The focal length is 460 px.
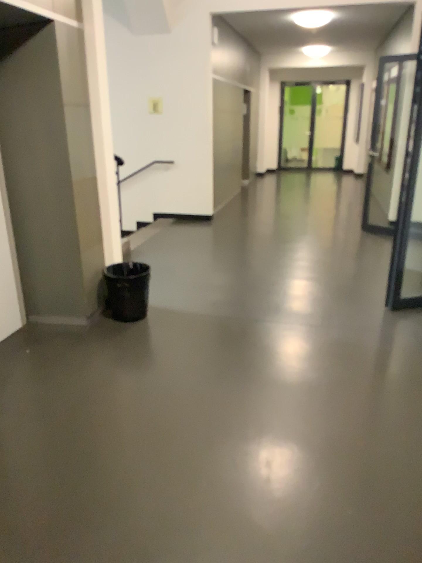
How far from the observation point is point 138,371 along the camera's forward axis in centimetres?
292

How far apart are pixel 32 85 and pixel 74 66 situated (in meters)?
0.34

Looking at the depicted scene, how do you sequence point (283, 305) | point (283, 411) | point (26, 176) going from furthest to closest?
point (283, 305)
point (26, 176)
point (283, 411)

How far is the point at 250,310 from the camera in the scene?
150 inches

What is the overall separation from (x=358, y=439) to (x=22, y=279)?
8.50ft

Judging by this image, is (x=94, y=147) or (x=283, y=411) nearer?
(x=283, y=411)

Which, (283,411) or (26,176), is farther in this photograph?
(26,176)

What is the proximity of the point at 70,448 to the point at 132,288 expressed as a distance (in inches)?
59.1

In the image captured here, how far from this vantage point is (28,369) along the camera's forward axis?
2945mm

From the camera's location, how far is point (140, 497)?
1941 mm

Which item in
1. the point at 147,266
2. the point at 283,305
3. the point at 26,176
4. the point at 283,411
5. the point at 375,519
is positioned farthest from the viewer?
the point at 147,266

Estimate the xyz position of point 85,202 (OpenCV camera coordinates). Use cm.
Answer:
(-92, -54, 342)

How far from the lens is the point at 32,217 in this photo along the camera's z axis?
331 centimetres

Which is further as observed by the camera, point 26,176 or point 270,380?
point 26,176

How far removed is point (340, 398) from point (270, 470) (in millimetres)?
736

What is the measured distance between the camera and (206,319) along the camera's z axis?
145 inches

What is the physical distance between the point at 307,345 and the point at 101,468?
1.67m

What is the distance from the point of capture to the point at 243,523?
5.93ft

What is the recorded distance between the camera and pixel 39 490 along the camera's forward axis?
77.8 inches

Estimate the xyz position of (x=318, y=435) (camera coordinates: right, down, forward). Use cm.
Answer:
(54, 80, 231)

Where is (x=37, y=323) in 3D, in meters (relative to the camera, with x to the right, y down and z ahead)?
(-1.33, 0.37, 3.57)

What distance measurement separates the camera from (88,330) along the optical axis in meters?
3.50

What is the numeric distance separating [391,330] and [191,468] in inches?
79.1
